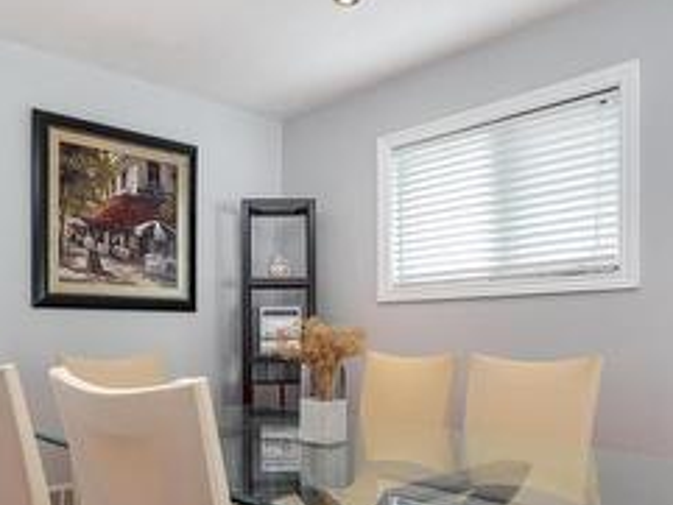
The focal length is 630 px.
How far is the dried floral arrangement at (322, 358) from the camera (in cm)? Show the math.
Edges: (277, 345), (364, 345)
True size ≈ 27.5 cm
Size in the image = 364 − 277 = 87 px
Depth = focal length × true size ÷ size in the image = 630 × 27.5 ÷ 87 = 199.1 cm
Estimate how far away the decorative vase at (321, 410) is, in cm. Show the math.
Edges: (338, 367), (338, 445)
True size ≈ 25.0 cm
Size in the image = 445 − 367 = 78 px
Depth = focal length × true size ÷ size in the image = 630 × 25.0 ÷ 78 = 201.9 cm
